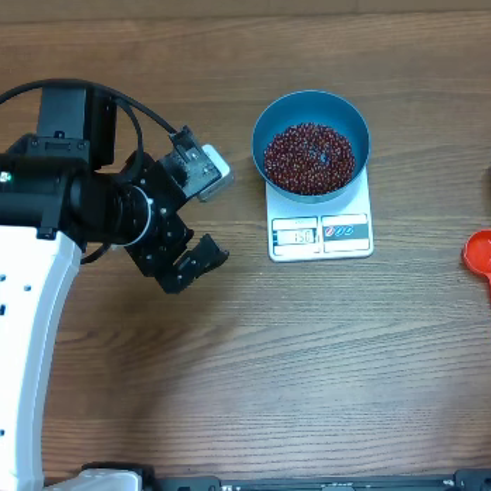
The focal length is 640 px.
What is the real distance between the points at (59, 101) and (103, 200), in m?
0.088
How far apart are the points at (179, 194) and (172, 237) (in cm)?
12.3
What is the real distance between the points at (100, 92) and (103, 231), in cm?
11.7
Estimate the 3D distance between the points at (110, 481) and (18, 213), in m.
0.310
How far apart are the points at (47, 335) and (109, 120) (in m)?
0.196
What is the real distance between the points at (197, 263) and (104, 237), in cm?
9.1
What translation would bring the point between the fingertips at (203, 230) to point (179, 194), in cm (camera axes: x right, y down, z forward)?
-2.7, -3.9, 0.6
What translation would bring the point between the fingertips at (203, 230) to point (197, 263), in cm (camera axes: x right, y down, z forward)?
1.0, 3.3, -9.8
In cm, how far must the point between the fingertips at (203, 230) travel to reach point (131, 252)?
10.4
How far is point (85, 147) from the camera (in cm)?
50.7
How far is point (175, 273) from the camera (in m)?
0.616
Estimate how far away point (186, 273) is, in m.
0.610
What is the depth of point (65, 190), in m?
0.441
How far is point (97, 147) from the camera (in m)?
0.532
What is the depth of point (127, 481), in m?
0.647
